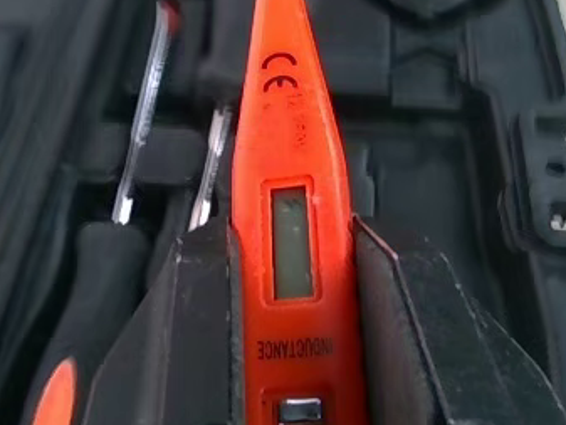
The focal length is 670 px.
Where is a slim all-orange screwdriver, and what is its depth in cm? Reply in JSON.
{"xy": [281, 237], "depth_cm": 8.9}
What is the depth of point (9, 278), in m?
0.161
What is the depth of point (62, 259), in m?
0.170
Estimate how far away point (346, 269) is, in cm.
8.7
